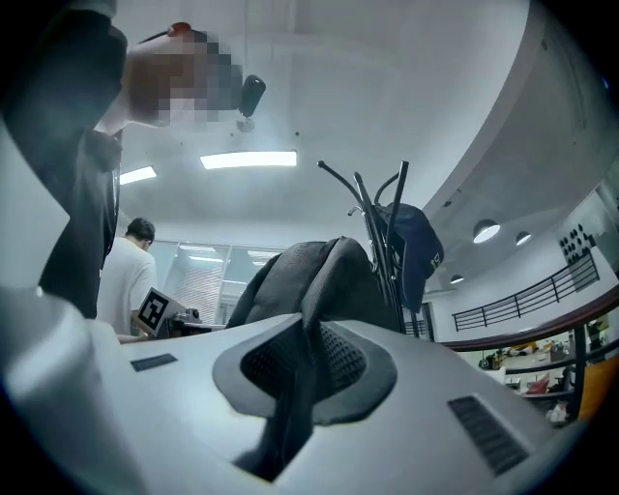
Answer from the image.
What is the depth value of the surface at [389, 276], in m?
0.271

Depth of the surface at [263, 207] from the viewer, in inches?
100.8

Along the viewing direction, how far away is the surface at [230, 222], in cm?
246.1

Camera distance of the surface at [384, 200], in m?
1.883

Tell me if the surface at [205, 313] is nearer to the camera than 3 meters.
Yes

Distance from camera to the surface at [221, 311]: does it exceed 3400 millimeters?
No

